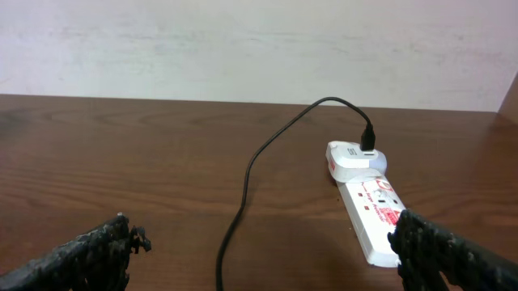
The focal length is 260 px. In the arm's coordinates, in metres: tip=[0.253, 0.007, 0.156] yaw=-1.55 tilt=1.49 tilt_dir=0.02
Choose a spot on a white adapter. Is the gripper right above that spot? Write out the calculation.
White adapter: at (354, 155)
Where the gripper would land: below the image
Gap right in the image ~ 0.128 m
Gap up in the image ~ 0.224 m
Image right, in the arm's axes = (cos(yaw), sin(yaw)) = (cos(-1.55), sin(-1.55)) = (0.021, -1.000)
Image up, in the arm's axes = (-sin(yaw), cos(yaw)) = (1.000, 0.021)
Move = gap right * image right + gap up * image up = 0.128 * (0.021, -1.000) + 0.224 * (1.000, 0.021) = (0.227, -0.123) m
Target = tip + move = (0.253, 0.007) + (0.227, -0.123) = (0.480, -0.116) m
Distance to move = sqrt(0.227**2 + (-0.123)**2) = 0.258 m
Lined up (within 0.02 m)? 0.258 >= 0.02, so no
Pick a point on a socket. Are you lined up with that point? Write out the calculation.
Socket: at (368, 201)
Where the gripper would land: below the image
Gap right in the image ~ 0.136 m
Gap up in the image ~ 0.176 m
Image right, in the arm's axes = (cos(yaw), sin(yaw)) = (cos(-1.55), sin(-1.55)) = (0.021, -1.000)
Image up, in the arm's axes = (-sin(yaw), cos(yaw)) = (1.000, 0.021)
Move = gap right * image right + gap up * image up = 0.136 * (0.021, -1.000) + 0.176 * (1.000, 0.021) = (0.179, -0.132) m
Target = tip + move = (0.253, 0.007) + (0.179, -0.132) = (0.432, -0.125) m
Distance to move = sqrt(0.179**2 + (-0.132)**2) = 0.222 m
Lined up (within 0.02 m)? 0.222 >= 0.02, so no
